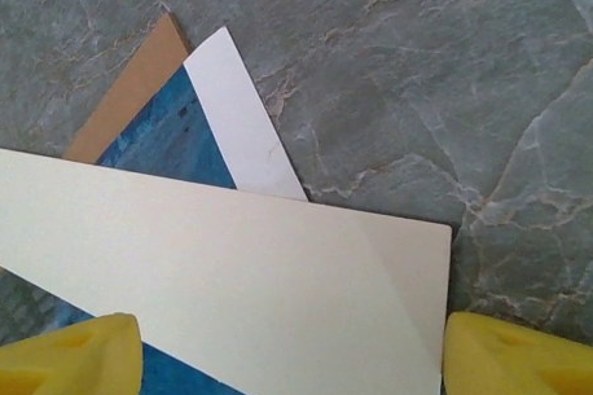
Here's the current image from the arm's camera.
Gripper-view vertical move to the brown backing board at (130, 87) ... up
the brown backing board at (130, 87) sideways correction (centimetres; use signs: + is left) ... +5.1
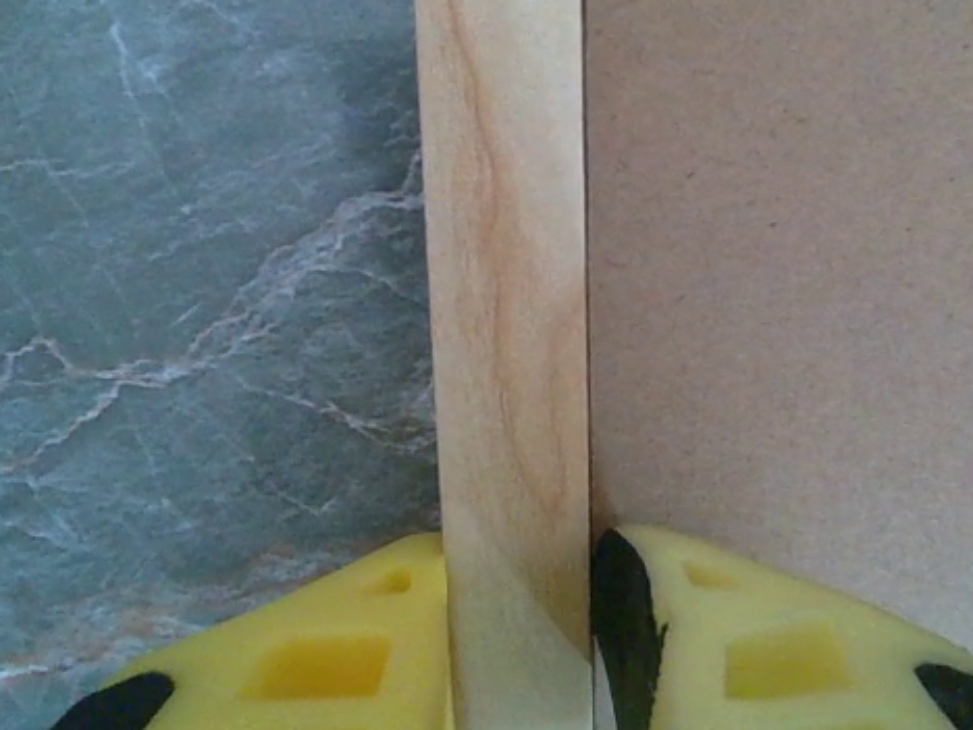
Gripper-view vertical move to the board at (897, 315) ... up
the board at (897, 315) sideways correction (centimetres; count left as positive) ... -3.7
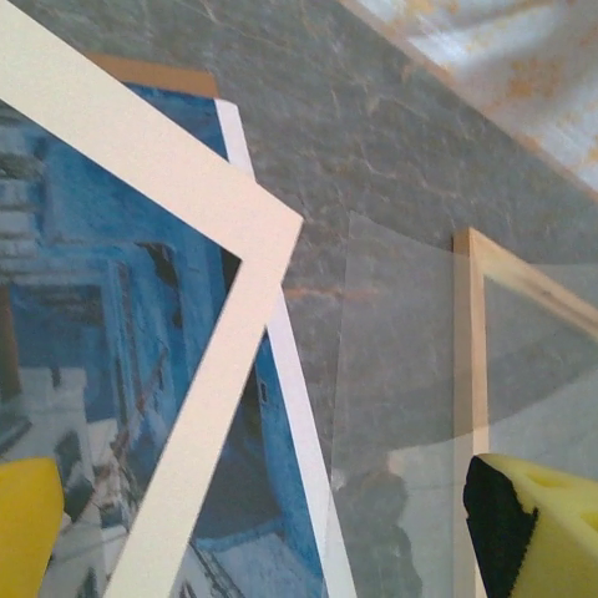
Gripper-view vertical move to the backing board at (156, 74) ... up
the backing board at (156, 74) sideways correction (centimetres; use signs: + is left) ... +5.9
